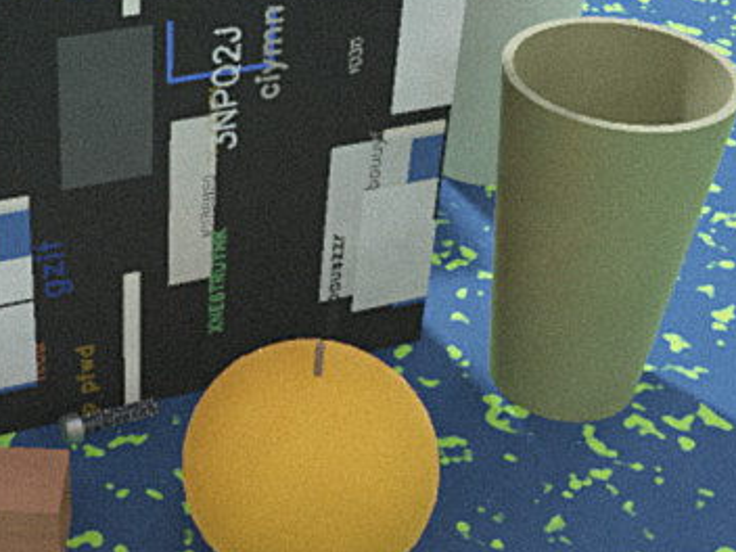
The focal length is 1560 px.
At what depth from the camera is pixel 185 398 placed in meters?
0.497

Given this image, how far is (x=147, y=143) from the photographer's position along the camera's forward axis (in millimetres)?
436

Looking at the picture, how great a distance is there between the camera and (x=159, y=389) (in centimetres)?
49.2

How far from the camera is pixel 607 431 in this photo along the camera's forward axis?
503mm

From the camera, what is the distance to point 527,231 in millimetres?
467

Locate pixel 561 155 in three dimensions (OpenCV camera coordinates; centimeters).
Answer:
(5.4, -3.4, 44.3)

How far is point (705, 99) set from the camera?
1.562ft

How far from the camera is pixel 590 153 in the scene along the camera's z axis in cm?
43.8

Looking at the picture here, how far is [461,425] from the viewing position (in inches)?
19.65

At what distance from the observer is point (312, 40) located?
1.447ft
